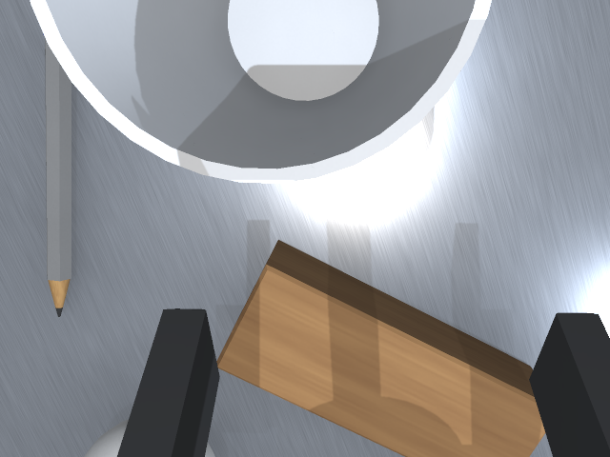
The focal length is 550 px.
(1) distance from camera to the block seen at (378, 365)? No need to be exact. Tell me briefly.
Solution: The block seen at (378, 365) sits about 8 inches away.
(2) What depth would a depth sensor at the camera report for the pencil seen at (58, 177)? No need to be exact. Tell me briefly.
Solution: Looks like 9 inches.
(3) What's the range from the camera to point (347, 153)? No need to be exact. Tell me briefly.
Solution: The depth is 4 inches.
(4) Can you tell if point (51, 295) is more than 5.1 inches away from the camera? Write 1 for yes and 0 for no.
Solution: 1
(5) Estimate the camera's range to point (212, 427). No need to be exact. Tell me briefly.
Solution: Estimated at 10 inches.
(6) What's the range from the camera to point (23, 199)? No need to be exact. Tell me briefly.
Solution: About 9 inches.
